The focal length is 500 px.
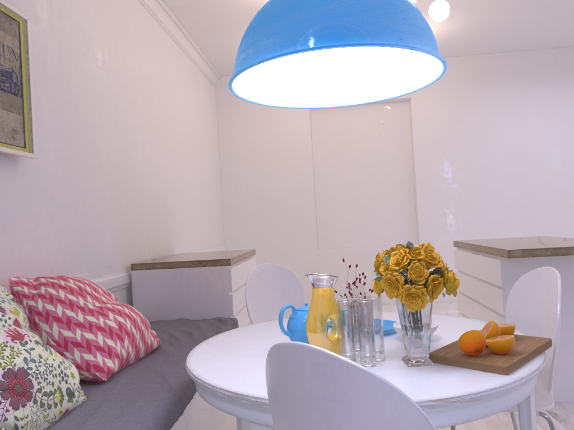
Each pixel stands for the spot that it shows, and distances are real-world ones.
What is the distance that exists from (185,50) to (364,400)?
470 cm

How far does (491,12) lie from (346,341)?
4374 millimetres

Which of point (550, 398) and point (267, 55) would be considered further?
point (550, 398)

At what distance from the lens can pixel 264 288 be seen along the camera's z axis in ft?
8.42

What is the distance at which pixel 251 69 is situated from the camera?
56.5 inches

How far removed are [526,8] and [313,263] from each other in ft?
11.5

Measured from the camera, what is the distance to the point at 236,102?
621cm

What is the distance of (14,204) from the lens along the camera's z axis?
2.13 meters

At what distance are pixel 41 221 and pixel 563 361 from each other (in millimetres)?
2769

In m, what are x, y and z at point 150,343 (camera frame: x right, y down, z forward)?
(-0.61, 0.58, 2.23)

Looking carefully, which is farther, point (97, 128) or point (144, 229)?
point (144, 229)

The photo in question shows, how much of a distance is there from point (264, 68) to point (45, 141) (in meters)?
1.43

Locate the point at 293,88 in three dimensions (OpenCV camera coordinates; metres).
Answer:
(0.02, -0.40, 1.56)

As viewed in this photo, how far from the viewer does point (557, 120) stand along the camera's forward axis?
19.2 ft

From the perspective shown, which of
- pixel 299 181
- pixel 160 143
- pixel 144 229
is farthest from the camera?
pixel 299 181

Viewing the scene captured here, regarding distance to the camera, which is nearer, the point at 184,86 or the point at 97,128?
the point at 97,128

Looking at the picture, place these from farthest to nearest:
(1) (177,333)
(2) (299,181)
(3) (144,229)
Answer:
(2) (299,181) → (3) (144,229) → (1) (177,333)

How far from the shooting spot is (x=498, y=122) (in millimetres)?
5920

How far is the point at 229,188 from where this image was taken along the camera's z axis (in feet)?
20.3

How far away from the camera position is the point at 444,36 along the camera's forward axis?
527 cm

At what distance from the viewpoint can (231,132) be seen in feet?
20.4

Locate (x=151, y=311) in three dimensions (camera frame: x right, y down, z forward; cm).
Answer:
(-87, 62, 319)

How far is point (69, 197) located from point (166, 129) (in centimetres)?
175
